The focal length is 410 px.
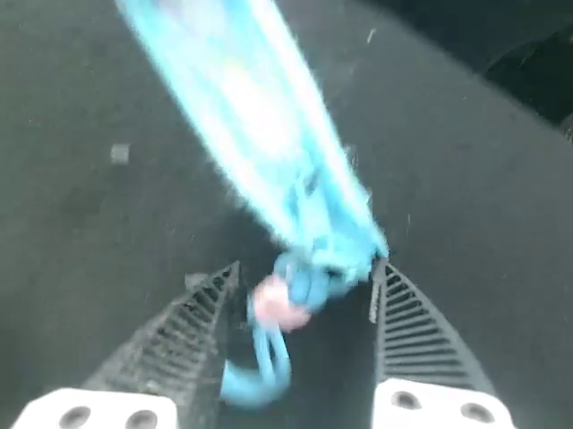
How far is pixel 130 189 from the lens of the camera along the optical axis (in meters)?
0.269

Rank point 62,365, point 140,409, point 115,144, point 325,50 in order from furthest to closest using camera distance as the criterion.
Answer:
point 325,50 → point 115,144 → point 62,365 → point 140,409

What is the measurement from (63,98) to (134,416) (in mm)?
293

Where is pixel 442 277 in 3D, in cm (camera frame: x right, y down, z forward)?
(11.0, 4.6, 27.8)

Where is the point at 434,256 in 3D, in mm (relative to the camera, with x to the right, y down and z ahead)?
(108, 32, 287)

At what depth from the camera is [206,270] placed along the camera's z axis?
0.244 m

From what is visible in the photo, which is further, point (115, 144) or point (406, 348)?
point (115, 144)

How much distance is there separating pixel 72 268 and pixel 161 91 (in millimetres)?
154

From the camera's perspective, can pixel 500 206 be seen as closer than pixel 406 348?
No

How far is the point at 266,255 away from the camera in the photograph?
25.7cm

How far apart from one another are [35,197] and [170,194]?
3.21 inches

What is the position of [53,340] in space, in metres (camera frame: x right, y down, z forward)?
(-0.119, 0.067, 0.212)

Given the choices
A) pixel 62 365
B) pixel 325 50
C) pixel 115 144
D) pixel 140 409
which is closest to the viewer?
pixel 140 409

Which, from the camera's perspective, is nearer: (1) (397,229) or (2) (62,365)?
(2) (62,365)

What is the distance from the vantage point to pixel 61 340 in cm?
21.2

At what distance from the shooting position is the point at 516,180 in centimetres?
34.1

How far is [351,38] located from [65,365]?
365 millimetres

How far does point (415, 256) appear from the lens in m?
0.282

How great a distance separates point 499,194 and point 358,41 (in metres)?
0.198

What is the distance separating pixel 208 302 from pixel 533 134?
37.5 centimetres

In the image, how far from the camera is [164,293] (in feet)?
0.758

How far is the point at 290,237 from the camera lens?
14.0 cm

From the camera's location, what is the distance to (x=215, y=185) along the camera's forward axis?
27.8 centimetres
